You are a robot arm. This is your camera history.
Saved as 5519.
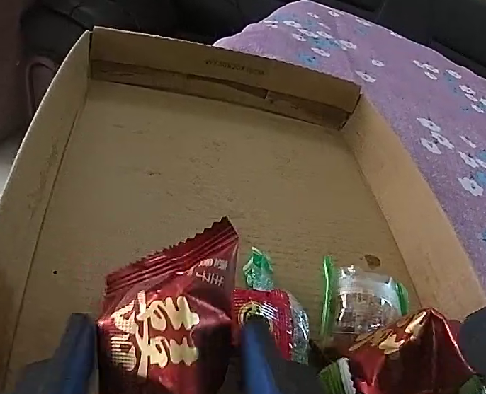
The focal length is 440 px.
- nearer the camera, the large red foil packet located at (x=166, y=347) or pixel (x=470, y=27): the large red foil packet located at (x=166, y=347)
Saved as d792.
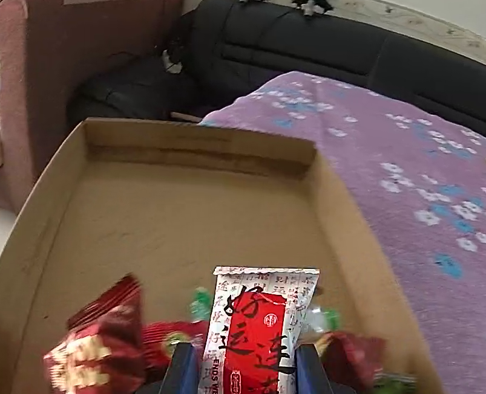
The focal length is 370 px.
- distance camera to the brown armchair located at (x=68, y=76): 116 centimeters
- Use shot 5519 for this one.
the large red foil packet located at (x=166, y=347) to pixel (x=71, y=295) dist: 7 centimeters
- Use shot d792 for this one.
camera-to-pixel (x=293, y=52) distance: 142 centimeters
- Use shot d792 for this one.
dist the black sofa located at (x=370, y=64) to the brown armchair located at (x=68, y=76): 113 centimeters
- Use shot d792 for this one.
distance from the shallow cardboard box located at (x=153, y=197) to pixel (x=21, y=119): 109 centimeters
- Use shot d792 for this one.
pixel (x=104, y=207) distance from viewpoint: 25 centimeters
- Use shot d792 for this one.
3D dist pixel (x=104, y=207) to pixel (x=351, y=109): 44 centimeters
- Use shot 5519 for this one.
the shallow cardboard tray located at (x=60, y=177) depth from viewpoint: 20 centimeters
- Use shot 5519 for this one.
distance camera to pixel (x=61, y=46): 111 centimeters
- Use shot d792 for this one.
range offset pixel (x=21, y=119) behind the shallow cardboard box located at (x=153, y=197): 81 centimeters
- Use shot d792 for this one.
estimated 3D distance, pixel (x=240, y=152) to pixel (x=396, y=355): 21 centimeters
